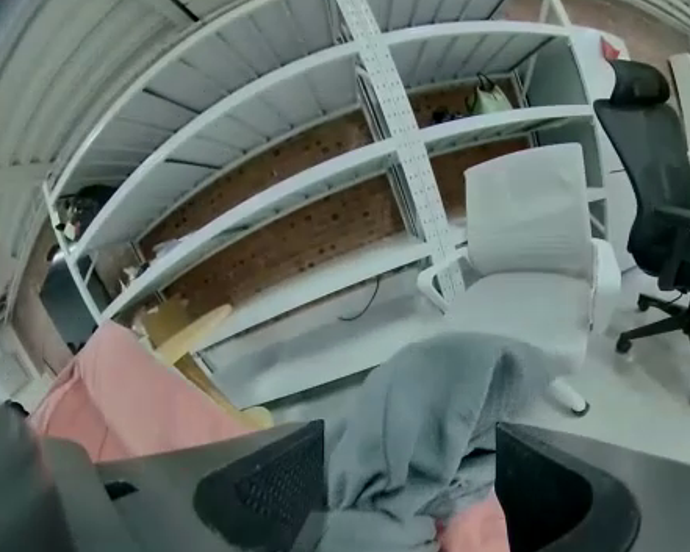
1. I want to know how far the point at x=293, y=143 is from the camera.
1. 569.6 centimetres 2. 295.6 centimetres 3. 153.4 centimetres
3
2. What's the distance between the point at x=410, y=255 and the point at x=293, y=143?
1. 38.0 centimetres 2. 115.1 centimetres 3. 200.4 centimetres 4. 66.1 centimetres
2
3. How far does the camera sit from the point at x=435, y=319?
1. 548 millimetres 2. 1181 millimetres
2
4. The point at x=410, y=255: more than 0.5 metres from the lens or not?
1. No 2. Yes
2
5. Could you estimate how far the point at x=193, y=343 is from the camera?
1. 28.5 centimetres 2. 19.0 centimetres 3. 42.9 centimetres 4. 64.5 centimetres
4
